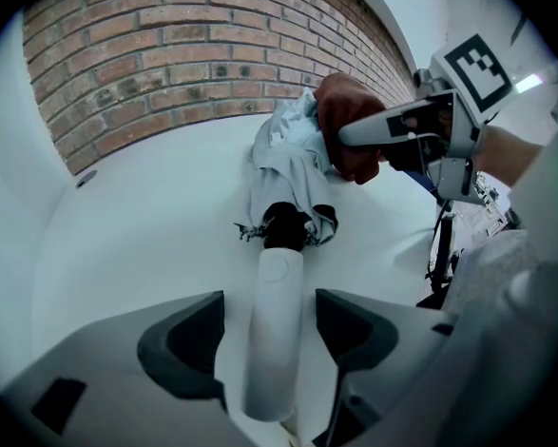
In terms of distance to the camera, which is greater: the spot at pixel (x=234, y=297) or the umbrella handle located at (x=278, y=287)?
the spot at pixel (x=234, y=297)
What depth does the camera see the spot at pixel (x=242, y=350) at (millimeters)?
approximately 84mm
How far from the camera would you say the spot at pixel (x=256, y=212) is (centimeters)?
approximately 9.5cm
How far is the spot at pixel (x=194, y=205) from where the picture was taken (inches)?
approximately 6.3in
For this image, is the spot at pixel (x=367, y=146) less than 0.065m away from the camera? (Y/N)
N
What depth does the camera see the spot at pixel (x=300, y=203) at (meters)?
approximately 0.093m
